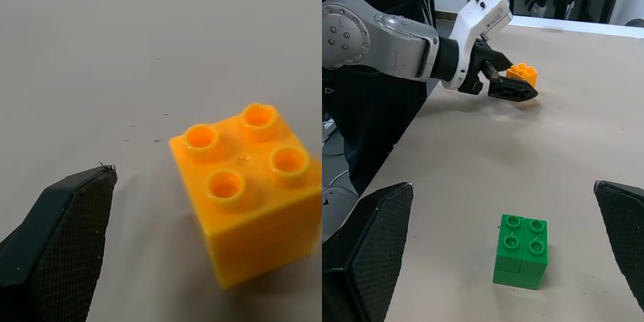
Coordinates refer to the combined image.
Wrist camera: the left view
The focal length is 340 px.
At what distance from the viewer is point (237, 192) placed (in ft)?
0.26

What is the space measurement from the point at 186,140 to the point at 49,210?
0.125ft

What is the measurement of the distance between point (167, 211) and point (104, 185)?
2.7 cm

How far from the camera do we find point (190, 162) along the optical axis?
0.09m

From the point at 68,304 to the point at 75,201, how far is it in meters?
0.02

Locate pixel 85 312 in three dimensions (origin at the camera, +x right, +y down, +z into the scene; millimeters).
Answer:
(-16, 33, 76)

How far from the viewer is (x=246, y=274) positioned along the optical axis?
93 millimetres

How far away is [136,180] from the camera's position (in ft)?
0.40

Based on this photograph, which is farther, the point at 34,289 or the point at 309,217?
the point at 309,217

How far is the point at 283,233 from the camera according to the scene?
0.09 metres

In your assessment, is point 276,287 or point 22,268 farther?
point 276,287

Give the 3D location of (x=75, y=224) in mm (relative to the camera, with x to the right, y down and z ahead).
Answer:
(-18, 13, 73)

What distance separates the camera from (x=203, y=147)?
0.09 metres

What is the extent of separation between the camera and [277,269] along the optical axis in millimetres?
97

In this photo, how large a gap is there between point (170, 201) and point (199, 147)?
0.03 meters

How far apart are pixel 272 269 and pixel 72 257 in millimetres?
57

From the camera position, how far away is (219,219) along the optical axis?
78 mm

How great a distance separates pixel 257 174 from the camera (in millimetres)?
82

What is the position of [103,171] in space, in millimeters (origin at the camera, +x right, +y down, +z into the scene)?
(-16, 3, 97)
